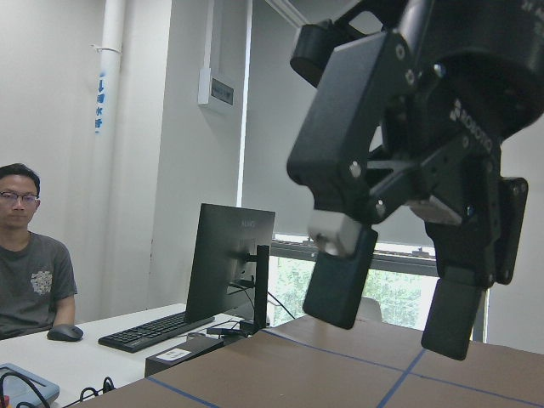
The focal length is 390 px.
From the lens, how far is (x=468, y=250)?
0.659 feet

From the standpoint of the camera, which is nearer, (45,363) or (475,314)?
(475,314)

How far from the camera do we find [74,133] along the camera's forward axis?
257.1 centimetres

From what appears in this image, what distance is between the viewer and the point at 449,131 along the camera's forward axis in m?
0.174

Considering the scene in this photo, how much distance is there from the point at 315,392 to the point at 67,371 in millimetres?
637

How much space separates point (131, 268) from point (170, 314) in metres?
0.935

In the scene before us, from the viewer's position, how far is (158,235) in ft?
7.809

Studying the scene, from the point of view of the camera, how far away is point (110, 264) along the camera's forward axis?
248.5cm

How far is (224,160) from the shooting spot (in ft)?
9.584

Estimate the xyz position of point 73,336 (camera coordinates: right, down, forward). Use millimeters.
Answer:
(-609, 401, 1209)

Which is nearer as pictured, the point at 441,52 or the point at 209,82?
the point at 441,52

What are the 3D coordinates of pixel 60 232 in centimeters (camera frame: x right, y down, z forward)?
(-135.8, 17.3, 253.4)

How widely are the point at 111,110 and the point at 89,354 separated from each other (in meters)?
1.728

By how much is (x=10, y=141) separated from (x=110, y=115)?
566 mm

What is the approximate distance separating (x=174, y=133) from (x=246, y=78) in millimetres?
949

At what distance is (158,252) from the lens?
7.833 feet

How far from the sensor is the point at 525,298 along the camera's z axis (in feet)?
6.959

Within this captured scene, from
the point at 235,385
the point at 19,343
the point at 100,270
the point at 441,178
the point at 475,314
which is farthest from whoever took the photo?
the point at 100,270

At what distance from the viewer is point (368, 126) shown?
0.138 m

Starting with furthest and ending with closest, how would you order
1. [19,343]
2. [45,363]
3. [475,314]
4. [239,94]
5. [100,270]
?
[239,94], [100,270], [19,343], [45,363], [475,314]

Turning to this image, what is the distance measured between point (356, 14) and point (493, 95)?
0.091 meters

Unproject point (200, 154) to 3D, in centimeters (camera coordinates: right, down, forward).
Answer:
(-48.7, -34.9, 267.6)

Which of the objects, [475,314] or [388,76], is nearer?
[388,76]
